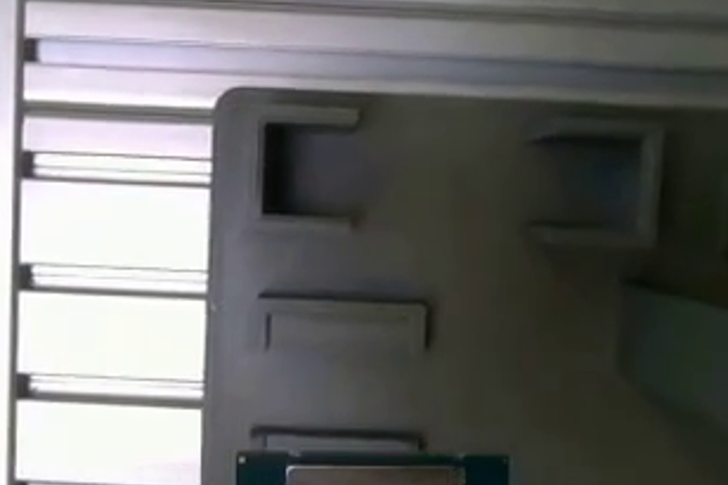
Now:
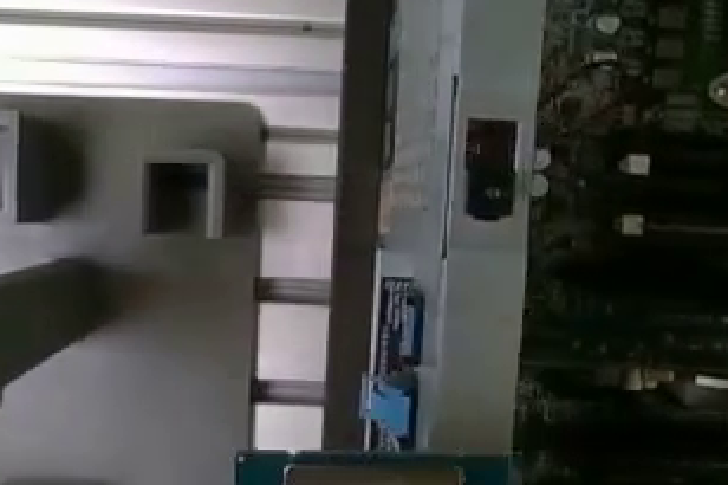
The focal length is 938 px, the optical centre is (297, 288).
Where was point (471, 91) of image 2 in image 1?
out of view
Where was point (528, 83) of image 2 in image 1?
out of view
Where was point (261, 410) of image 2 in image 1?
out of view
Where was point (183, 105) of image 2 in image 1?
out of view
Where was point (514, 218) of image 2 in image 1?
out of view
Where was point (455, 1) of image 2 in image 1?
out of view
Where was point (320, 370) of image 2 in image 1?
out of view
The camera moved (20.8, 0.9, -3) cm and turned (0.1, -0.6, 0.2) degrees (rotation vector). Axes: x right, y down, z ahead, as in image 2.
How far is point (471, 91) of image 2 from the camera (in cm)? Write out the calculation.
Same point in image 1: out of view, so can't triangulate
Estimated depth: about 18.2 cm
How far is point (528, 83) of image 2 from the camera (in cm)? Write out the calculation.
Same point in image 1: out of view, so can't triangulate
Estimated depth: about 18.2 cm
